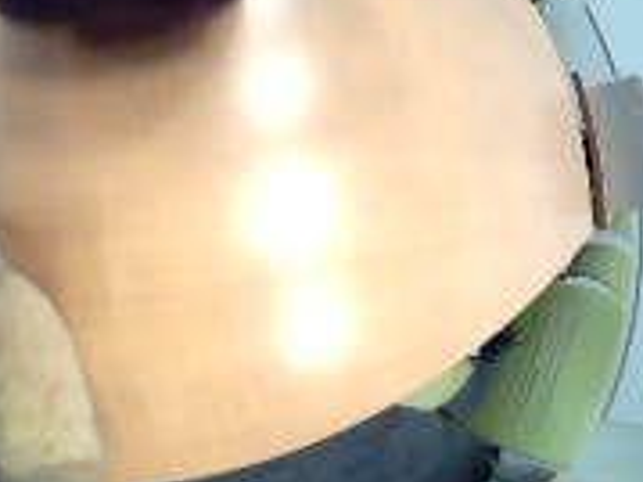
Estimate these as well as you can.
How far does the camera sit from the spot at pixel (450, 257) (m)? 0.155 metres
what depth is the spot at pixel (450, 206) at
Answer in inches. 6.1 inches
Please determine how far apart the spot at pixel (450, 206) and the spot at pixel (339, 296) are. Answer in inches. 3.6 inches
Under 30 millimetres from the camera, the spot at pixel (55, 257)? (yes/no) no
